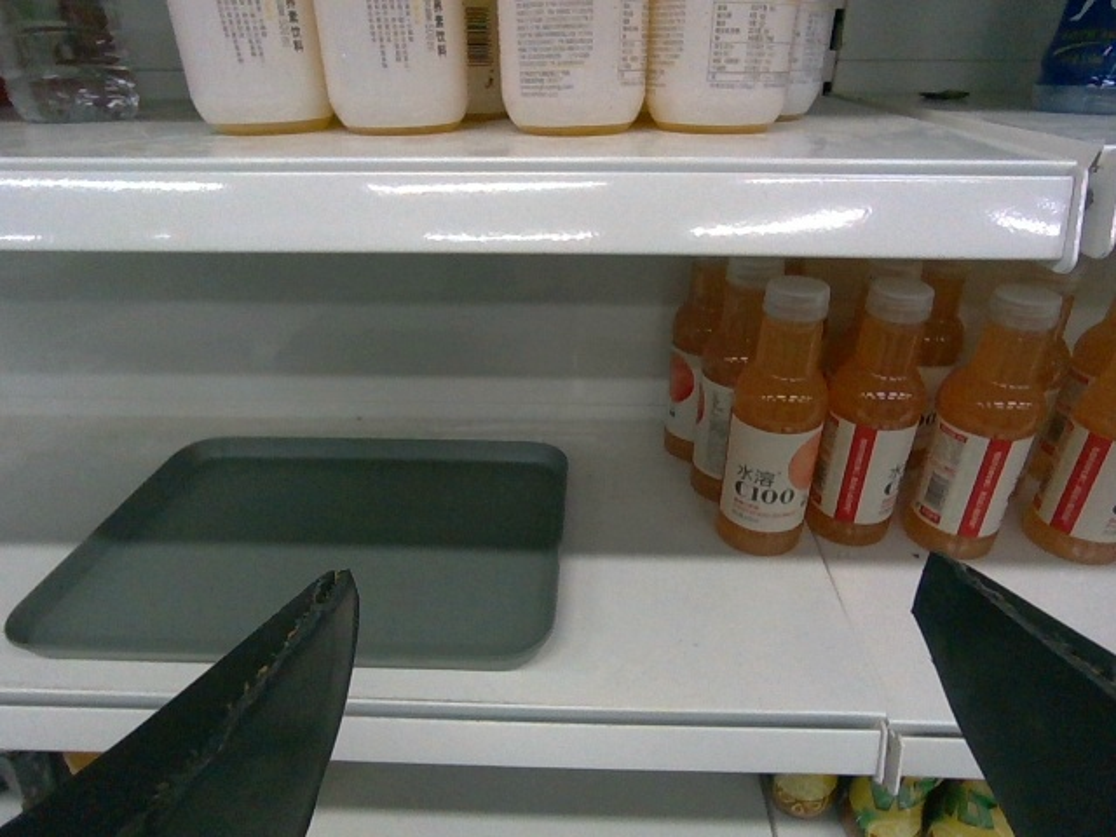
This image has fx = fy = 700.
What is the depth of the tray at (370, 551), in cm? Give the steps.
Actual span ≈ 34.5 cm
Edges: (83, 544), (557, 557)
Span in pixels = √((557 − 83)² + (557 − 544)²) = 474 px
Distance from the camera = focal length × actual span / span in pixels = 700 × 34.5 / 474 = 50.9 cm
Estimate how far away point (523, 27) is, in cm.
28.4
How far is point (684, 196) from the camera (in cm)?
24.4
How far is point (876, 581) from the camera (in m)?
0.486
